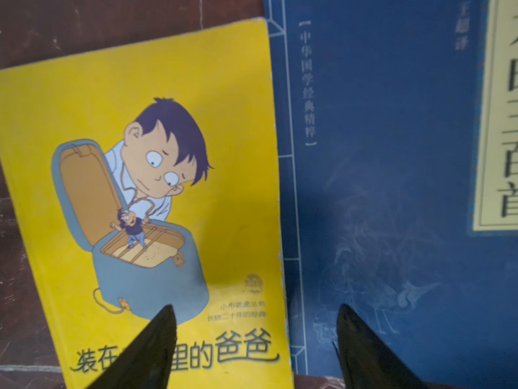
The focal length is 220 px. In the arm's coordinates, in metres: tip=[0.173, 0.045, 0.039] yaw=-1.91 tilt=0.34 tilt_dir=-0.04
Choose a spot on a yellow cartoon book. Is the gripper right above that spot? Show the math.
Yellow cartoon book: pixel (133, 133)
Going straight down, the gripper lands at: (259, 290)
Offset right in the image ≈ -0.061 m
Offset up in the image ≈ 0.075 m
Image right, in the arm's axes = (cos(yaw), sin(yaw)) = (cos(-1.91), sin(-1.91)) = (-0.333, -0.943)
Image up, in the arm's axes = (-sin(yaw), cos(yaw)) = (0.943, -0.333)
Move = offset right × image right + offset up × image up = -0.061 × (-0.333, -0.943) + 0.075 × (0.943, -0.333) = (0.091, 0.033) m
New position = tip + move = (0.173, 0.045) + (0.091, 0.033) = (0.264, 0.078) m
Length of the move = √(0.091² + 0.033²) = 0.097 m
Lined up (within 0.02 m)? 0.097 ≥ 0.02, so no
